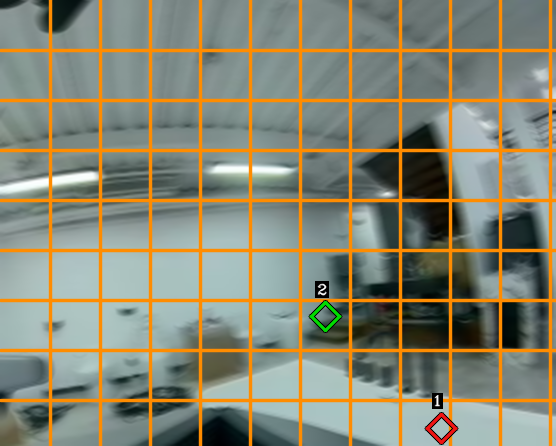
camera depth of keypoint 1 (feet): 2.0
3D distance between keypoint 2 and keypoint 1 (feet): 13.4
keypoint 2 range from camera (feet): 14.9
